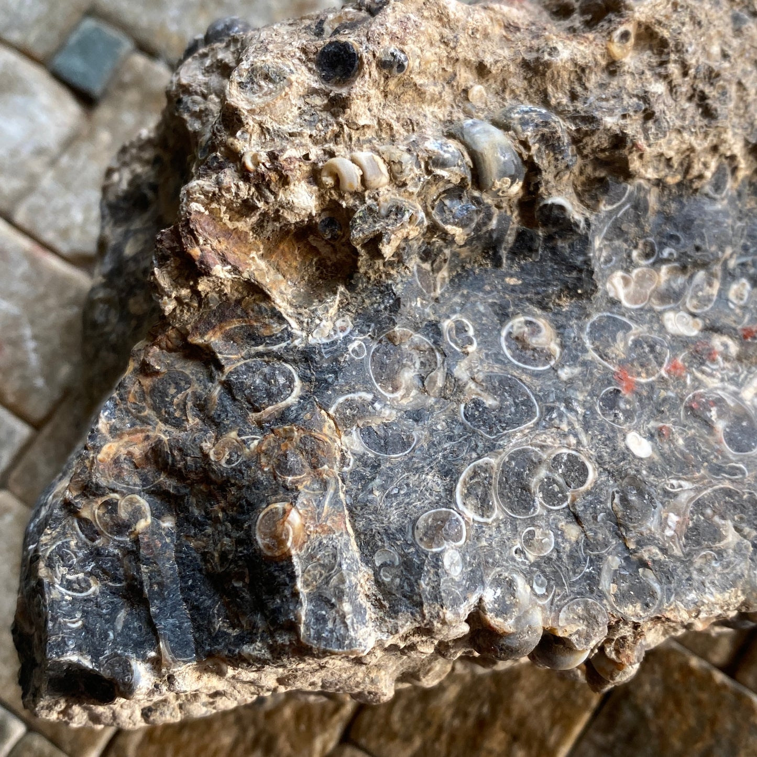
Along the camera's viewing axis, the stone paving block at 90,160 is 0.255 m out.
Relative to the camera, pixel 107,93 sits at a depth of 0.261 m.
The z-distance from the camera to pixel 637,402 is 0.180 m.
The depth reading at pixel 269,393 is 0.170 m.
